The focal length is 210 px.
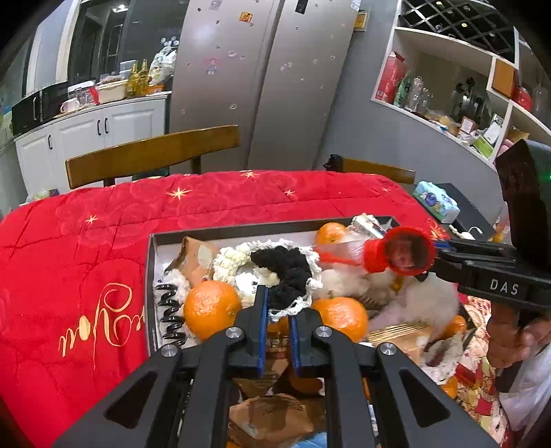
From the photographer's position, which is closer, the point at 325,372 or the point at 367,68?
the point at 325,372

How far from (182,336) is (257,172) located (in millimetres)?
302

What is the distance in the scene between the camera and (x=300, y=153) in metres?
1.23

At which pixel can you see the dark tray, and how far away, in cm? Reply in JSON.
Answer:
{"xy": [241, 227], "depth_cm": 19.4}

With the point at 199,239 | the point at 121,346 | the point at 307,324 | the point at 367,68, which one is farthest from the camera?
the point at 367,68

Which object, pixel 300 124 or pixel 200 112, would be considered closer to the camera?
pixel 200 112

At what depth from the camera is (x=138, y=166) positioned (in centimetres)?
44.6

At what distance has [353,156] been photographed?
109.3cm

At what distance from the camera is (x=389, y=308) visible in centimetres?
14.9

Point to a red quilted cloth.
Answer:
(86,276)

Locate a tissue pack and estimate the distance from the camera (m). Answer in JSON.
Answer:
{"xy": [436, 203], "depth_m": 0.463}

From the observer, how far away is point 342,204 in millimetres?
353

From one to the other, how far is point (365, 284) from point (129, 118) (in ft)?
4.94

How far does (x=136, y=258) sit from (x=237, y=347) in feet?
0.56

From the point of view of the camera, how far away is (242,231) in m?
0.20

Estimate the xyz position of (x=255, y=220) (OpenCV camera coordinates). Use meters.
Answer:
(-0.026, -0.020, 0.268)

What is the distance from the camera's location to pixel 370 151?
3.228ft

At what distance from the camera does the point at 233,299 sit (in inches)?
5.07

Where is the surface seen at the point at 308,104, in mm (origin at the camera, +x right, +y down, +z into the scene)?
(179, -741, 1010)

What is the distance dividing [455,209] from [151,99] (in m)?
1.60
